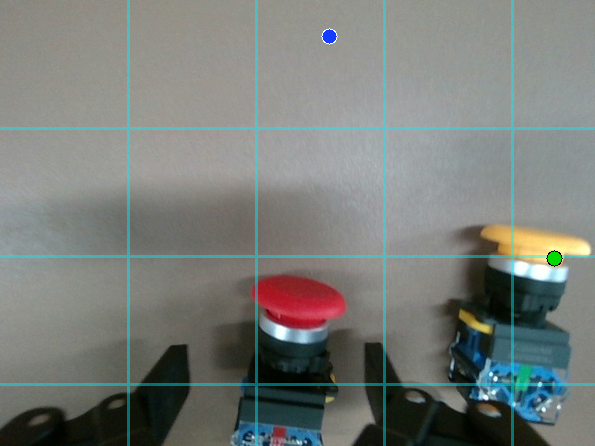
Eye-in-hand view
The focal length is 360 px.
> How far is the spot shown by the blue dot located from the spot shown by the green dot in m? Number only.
0.129
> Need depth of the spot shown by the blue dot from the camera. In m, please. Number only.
0.155
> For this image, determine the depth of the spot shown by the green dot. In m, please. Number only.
0.138
